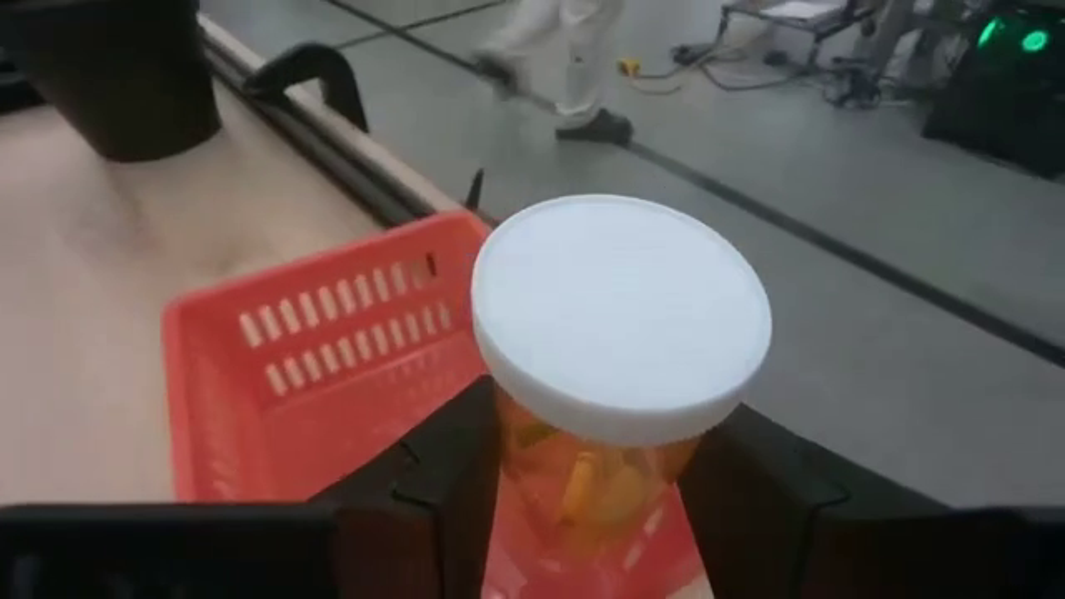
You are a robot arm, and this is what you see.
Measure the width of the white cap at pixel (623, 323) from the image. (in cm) 4.3
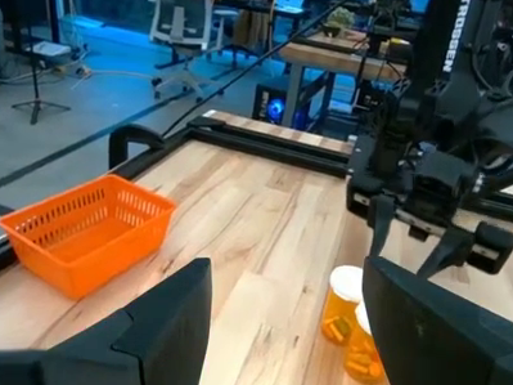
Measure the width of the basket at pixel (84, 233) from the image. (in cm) 15.1
